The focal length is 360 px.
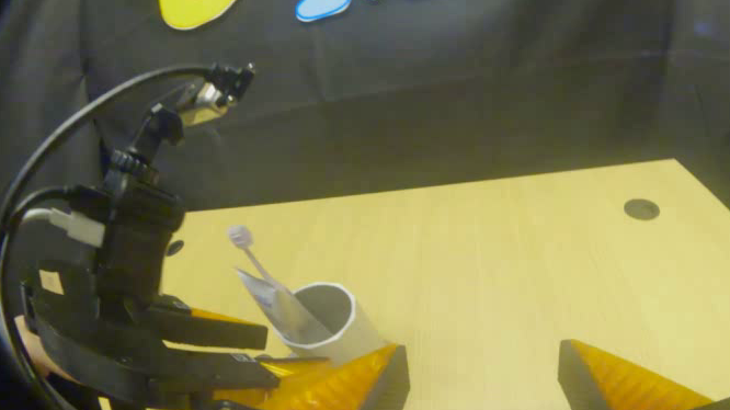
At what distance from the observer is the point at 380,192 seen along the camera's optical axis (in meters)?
0.71

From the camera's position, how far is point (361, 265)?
1.609ft

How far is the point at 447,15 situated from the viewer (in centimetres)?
48.2

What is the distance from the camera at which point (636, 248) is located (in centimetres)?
34.1

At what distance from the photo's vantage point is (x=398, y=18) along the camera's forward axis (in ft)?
1.69

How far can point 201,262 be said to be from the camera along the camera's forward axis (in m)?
0.60

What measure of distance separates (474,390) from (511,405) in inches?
1.53

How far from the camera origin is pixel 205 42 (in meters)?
0.66

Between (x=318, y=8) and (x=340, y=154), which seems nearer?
(x=318, y=8)

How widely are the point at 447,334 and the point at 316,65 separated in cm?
55.3

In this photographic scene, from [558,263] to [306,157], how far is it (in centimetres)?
54.1

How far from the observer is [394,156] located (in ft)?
2.18

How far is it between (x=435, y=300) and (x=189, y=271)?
45.6cm

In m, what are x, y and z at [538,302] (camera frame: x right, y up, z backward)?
(0.183, -0.126, -0.339)

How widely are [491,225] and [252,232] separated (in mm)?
437

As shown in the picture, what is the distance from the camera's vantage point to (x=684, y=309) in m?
0.24

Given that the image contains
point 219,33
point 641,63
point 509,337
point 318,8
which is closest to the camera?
point 509,337

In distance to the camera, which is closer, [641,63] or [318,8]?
[641,63]

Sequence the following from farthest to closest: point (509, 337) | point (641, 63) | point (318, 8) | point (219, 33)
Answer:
point (219, 33)
point (318, 8)
point (641, 63)
point (509, 337)

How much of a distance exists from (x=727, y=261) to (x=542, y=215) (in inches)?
11.09

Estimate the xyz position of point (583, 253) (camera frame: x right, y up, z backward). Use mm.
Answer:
(266, -74, -372)

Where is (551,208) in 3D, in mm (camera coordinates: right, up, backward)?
(276, -8, -471)

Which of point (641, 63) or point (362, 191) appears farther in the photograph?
point (362, 191)
